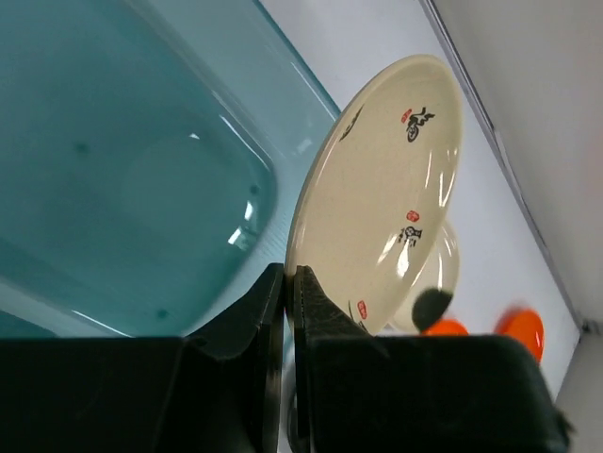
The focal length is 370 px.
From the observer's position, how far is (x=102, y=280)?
264mm

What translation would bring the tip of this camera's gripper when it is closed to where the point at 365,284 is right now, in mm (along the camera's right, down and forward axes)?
(40, 14, 59)

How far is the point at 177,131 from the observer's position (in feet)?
0.932

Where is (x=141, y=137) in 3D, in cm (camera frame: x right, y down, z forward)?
(-12.0, -7.0, 27.0)

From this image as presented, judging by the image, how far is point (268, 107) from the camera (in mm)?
325

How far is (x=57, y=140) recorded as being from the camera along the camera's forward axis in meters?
0.241

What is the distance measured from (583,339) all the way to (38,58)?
3.377 feet

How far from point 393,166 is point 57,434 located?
17.8 cm

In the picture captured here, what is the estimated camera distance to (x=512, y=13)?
15.94 inches

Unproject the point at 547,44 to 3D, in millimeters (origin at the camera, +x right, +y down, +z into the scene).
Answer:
(273, -209, 408)

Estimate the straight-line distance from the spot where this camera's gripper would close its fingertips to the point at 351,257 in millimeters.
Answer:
51

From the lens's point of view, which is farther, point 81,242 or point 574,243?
point 574,243

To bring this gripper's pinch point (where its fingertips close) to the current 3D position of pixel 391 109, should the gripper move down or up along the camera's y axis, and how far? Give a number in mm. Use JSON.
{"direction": "up", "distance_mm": 71}

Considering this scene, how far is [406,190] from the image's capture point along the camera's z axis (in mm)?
206

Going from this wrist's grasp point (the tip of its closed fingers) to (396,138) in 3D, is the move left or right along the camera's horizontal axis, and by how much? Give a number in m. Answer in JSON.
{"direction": "right", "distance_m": 0.051}

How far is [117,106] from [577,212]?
2.119 ft

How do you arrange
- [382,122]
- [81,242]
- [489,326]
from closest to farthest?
[382,122]
[81,242]
[489,326]

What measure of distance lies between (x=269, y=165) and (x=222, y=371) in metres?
0.298

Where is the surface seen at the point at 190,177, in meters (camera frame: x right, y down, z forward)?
(-0.090, -0.043, 0.293)

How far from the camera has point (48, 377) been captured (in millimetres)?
32

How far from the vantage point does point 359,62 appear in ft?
1.243

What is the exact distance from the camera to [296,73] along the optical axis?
33.8 cm

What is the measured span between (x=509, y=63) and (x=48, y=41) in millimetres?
478

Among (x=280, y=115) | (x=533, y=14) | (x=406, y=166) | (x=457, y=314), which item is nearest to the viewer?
(x=406, y=166)

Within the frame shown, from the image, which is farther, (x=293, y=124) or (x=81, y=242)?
(x=293, y=124)
